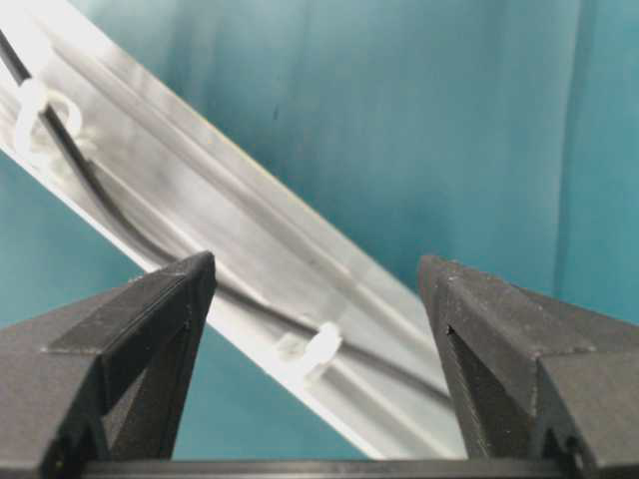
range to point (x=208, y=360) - 10.7 inches
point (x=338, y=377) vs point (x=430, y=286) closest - Point (x=430, y=286)
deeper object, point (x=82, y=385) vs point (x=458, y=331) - Point (x=458, y=331)
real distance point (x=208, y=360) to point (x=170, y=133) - 3.7 inches
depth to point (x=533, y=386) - 3.8 inches
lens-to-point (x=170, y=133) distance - 10.0 inches
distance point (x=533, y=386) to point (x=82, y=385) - 2.5 inches
